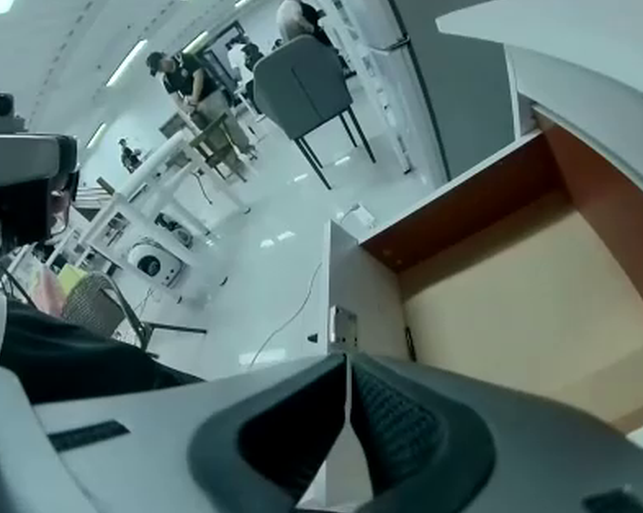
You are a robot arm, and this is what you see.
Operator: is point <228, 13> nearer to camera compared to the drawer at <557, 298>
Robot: no
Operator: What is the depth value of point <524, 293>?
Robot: Roughly 23.8 cm.
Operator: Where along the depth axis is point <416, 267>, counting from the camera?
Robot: Close to 37.6 cm.
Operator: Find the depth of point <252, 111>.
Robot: 415.9 cm or so.
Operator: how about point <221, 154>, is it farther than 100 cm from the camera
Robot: yes
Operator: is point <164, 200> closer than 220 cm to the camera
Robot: yes
